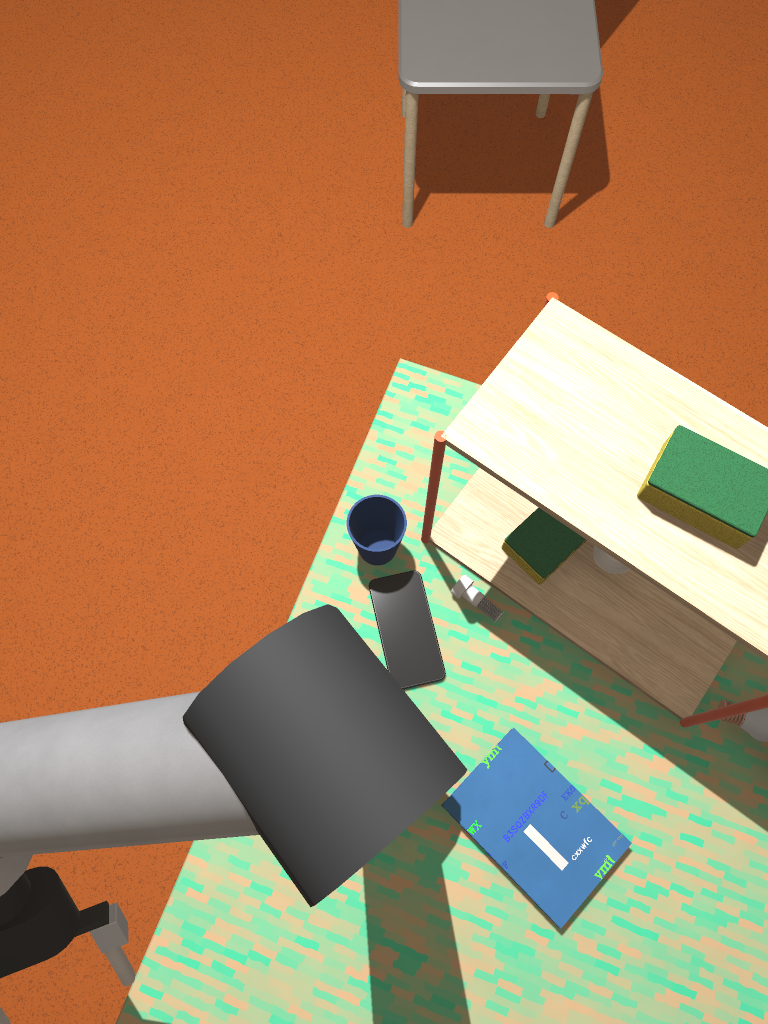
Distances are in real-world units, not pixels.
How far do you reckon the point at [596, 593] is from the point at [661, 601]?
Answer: 0.085 m.
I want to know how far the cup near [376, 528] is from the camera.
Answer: 1.080 m.
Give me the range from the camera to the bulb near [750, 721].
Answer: 0.966 m.
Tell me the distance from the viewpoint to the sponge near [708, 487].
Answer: 0.713 m.
